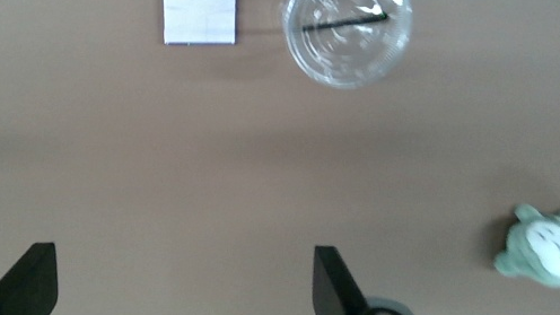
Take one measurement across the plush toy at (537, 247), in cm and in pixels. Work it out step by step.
True span ~ 7.9 cm
Endpoints: (535, 280), (540, 213)
Span in pixels = sqrt((540 - 535)**2 + (280 - 213)**2) = 67 px
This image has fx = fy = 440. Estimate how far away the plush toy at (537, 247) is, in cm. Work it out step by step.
Depth = focal length * true span / span in pixels = 440 * 7.9 / 67 = 51.9 cm
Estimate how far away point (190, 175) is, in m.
0.512
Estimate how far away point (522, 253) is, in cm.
51.9
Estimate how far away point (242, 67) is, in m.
0.485
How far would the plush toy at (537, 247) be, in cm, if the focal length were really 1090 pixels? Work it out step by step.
Depth = focal length * true span / span in pixels = 1090 * 7.9 / 67 = 128.5 cm
